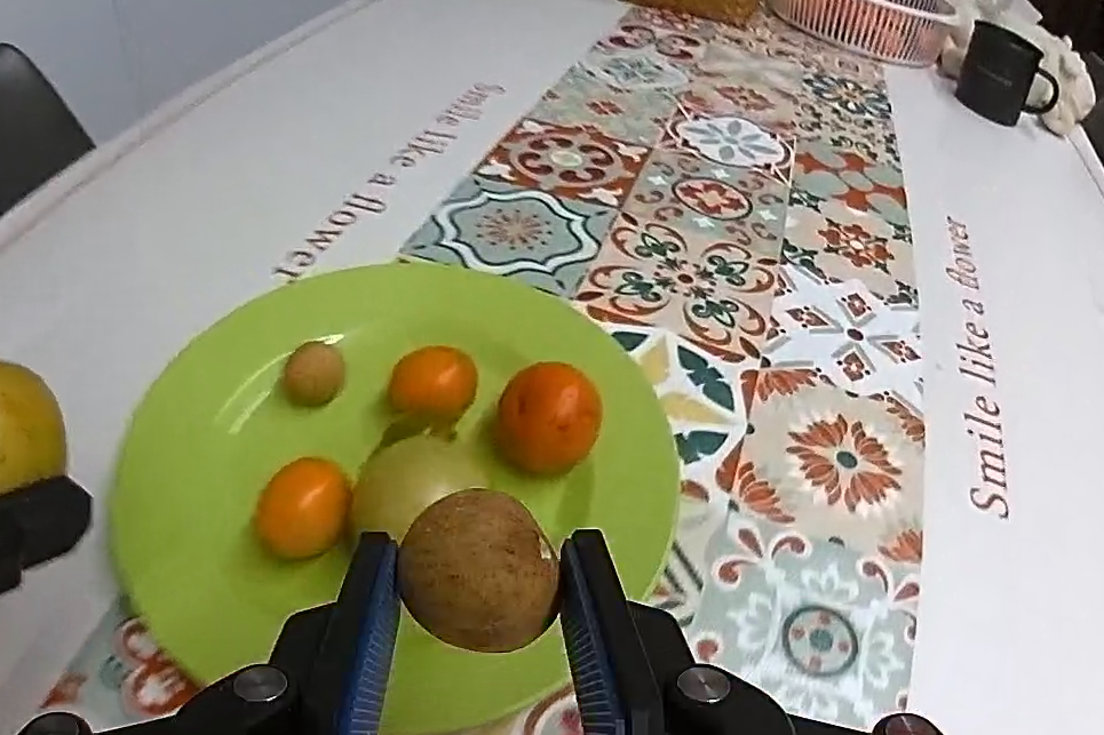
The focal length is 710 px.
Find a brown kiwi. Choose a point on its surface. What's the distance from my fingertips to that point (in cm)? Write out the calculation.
Where the fingertips would meet: at (485, 556), depth ≈ 12.9 cm
Brown kiwi: at (478, 567), depth ≈ 10.8 cm
Forward = object depth − fingertip depth = 10.8 − 12.9 = -2.1 cm
Right of the fingertips ≈ -0.1 cm
Down from the fingertips ≈ -0.4 cm
Total distance = √(forward² + right² + down²) = √((-2.1)² + (-0.1)² + (-0.4)²) = 2.1 cm
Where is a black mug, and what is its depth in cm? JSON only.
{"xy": [999, 68], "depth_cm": 54.8}
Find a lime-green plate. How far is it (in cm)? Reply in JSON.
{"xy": [212, 429], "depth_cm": 28.1}
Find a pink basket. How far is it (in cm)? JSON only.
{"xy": [898, 21], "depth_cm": 62.8}
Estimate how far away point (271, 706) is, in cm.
7.0
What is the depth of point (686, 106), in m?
0.52
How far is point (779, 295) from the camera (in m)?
0.36
